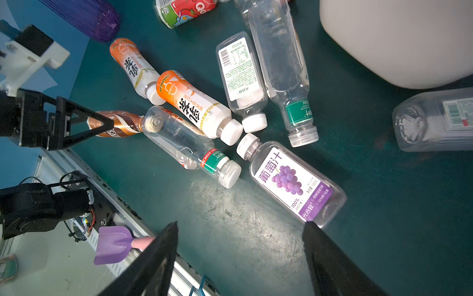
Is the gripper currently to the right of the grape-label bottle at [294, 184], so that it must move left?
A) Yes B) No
B)
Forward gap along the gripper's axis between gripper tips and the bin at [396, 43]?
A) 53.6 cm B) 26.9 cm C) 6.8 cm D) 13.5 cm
D)
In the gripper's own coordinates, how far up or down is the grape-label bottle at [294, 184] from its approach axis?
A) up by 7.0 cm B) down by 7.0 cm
B)
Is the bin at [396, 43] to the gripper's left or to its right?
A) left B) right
B)
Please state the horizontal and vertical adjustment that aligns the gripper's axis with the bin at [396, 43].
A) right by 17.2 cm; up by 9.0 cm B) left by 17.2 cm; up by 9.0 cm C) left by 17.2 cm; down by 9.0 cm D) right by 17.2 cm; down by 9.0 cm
A)
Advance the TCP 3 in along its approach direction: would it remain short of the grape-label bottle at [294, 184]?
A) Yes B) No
A)
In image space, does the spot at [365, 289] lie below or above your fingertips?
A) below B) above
A)
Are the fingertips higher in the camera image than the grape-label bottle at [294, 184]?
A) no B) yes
A)
